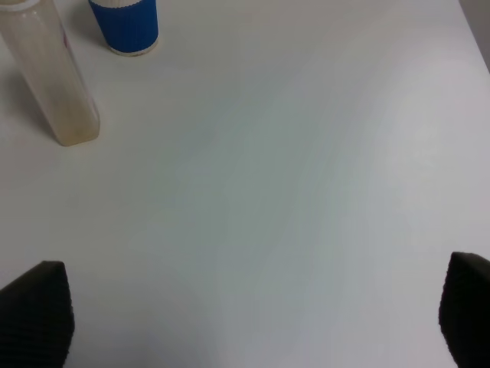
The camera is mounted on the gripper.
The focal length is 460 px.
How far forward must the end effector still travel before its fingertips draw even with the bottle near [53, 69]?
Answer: 25.8 cm
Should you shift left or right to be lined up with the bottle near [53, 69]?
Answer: left
